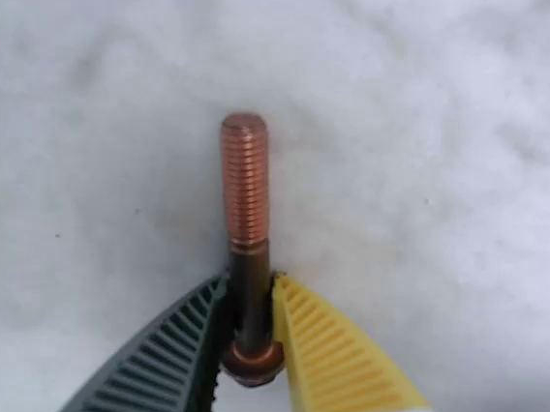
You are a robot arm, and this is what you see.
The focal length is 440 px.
> How far into the scene is the bolt at (244, 196), counting from the camera?
4.0 inches
> What depth does the camera see the spot at pixel (51, 80) at?
3.5 inches
> Find the distance between the spot at pixel (525, 43) and the camera.
3.5 inches
> How far is the spot at pixel (155, 204) from the bolt at (244, 196)?
0.9 inches
> distance from camera to the spot at pixel (272, 371)?
4.8 inches
> If I'm looking through this camera, how far away is the spot at pixel (155, 204)?
4.2 inches
> Distance, the spot at pixel (272, 371) to the spot at pixel (322, 145)?
2.6 inches
> What distance separates the spot at pixel (193, 192) from the camera?
4.1 inches
